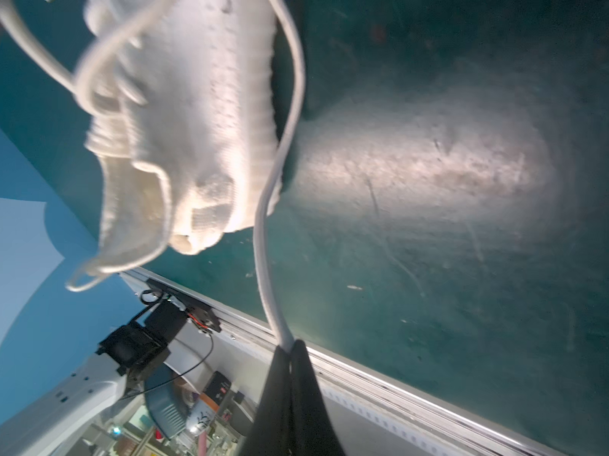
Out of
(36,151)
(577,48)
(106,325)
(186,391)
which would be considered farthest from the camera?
(186,391)

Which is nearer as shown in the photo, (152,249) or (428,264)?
(152,249)

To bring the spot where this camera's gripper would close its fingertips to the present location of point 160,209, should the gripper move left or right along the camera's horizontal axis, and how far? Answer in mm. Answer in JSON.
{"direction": "left", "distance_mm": 66}

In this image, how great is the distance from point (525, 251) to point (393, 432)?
33.3cm

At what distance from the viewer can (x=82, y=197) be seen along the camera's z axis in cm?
43.0

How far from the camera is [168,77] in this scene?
97 millimetres

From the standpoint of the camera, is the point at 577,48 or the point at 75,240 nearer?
the point at 577,48

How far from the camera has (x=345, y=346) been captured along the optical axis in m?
0.29

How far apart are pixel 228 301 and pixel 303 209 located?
25.2 cm

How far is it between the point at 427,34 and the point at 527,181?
7.0cm

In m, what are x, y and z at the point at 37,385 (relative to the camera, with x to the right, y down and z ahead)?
(-0.605, 0.333, 0.565)

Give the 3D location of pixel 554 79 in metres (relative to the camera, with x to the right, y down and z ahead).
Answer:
(0.084, -0.047, 0.089)

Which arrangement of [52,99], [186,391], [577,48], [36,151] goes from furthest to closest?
[186,391], [36,151], [52,99], [577,48]

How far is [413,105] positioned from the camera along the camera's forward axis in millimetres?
112

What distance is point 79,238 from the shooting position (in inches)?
23.07

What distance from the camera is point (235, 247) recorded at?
26.6cm

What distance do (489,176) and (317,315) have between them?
0.652 ft

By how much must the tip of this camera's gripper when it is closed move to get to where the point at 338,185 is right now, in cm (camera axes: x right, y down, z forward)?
(2.8, -6.8, 5.9)

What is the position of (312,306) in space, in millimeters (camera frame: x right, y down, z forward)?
(8, 73, 266)

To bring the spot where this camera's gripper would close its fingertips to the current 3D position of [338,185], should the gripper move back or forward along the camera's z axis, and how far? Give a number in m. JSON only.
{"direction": "forward", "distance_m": 0.059}

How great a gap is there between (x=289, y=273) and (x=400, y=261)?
0.11m

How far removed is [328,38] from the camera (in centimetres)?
10.9

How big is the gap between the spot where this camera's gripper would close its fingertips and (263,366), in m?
0.45

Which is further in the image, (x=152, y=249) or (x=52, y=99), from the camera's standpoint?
(x=52, y=99)

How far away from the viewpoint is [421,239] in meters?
0.15

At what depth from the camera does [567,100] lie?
9.1 cm

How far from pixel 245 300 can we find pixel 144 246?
24.1 centimetres
